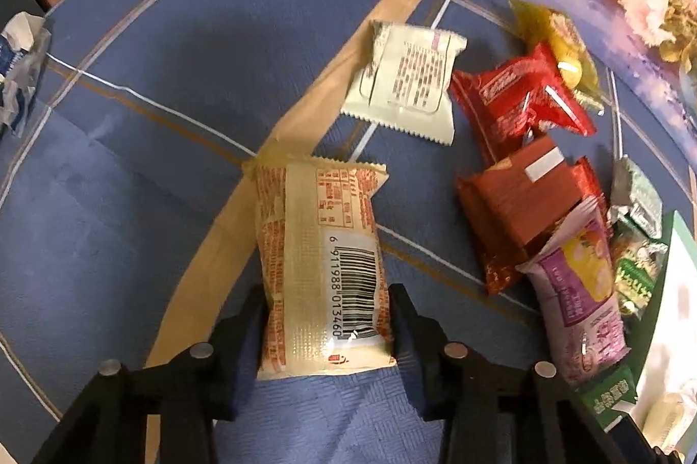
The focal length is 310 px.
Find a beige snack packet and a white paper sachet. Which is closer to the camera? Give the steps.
Beige snack packet: pixel (319, 247), depth ≈ 10.5 cm
White paper sachet: pixel (401, 92), depth ≈ 16.6 cm
Depths: 10.5 < 16.6
Closer to the camera: beige snack packet
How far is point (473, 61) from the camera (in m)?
0.193
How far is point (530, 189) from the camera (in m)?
0.129
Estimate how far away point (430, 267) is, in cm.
15.1
